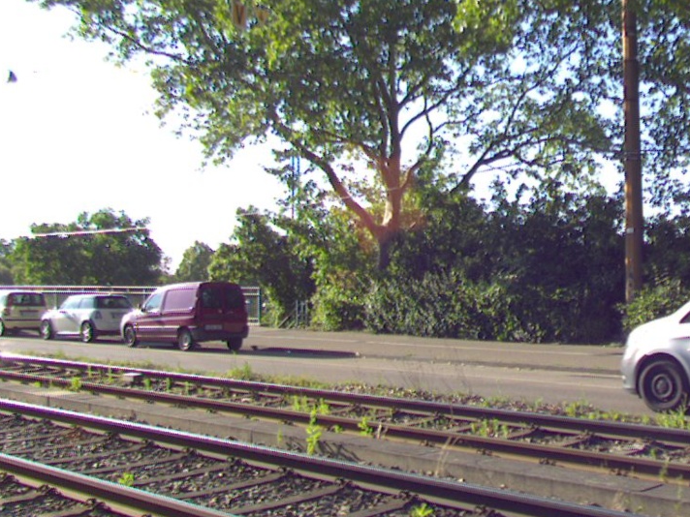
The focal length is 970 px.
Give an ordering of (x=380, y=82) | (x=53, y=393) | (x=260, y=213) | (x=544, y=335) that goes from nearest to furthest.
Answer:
(x=53, y=393)
(x=544, y=335)
(x=380, y=82)
(x=260, y=213)

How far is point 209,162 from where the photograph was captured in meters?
34.3

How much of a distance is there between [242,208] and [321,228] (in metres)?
5.17

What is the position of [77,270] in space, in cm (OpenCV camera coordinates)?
(-1456, 69, 5620)

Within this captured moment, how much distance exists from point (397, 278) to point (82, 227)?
107 feet

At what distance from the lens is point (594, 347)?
23.4 meters

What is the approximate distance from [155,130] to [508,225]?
1173 cm

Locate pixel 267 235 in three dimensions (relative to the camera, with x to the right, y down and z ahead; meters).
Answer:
(-2.77, -0.83, 36.97)

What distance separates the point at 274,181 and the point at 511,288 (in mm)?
10770

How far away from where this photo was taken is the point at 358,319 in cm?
3006

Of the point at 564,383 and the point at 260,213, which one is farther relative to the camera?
the point at 260,213

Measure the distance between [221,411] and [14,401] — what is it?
3.11m

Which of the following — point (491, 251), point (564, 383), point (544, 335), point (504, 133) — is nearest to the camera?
point (564, 383)

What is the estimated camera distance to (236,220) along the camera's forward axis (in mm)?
37102

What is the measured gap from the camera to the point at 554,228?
2662 cm

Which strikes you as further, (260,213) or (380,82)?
(260,213)

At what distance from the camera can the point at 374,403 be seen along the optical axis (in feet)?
36.7

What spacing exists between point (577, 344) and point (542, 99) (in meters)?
11.6

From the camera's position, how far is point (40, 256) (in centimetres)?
5423

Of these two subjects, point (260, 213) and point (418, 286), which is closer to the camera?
point (418, 286)

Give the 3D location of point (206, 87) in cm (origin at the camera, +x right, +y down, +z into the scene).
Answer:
(-335, -414, 2486)

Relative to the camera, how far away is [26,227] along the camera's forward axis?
185 ft

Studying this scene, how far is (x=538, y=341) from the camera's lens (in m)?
24.5
